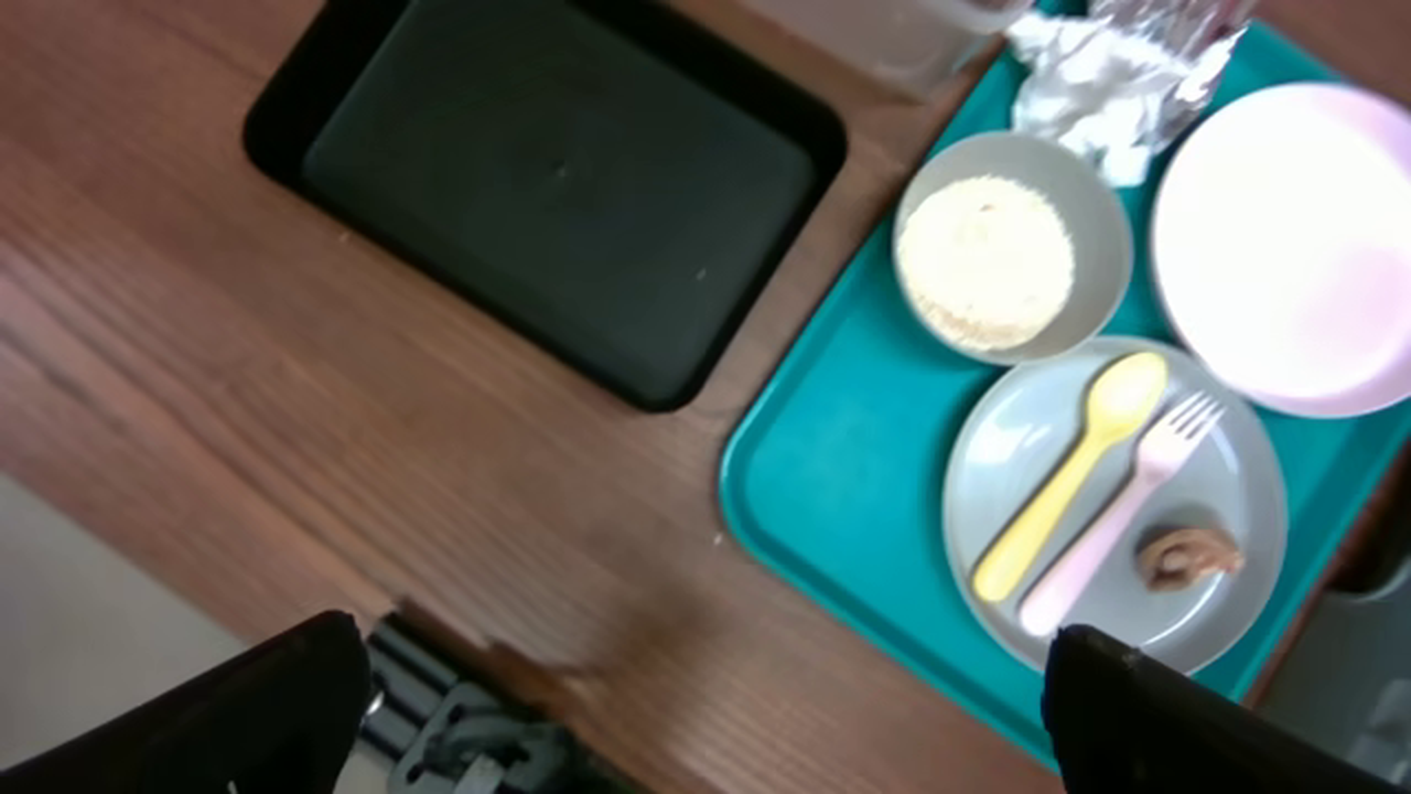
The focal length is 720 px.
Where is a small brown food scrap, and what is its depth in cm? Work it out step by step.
Location: (1187, 554)
Edge pixels: (1140, 572), (1234, 541)
Apparent span = √((1234 − 1140)² + (572 − 541)²) = 99 px
Physical span ≈ 5.0 cm
Distance = focal length × physical span / apparent span = 720 × 5.0 / 99 = 36.4 cm
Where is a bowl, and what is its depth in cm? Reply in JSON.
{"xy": [1010, 155], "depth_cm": 37.6}
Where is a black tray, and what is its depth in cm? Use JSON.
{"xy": [576, 157], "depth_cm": 40.1}
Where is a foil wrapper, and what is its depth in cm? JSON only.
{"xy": [1125, 62], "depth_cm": 37.0}
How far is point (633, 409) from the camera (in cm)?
39.5
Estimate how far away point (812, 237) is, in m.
0.405
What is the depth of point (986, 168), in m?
0.386
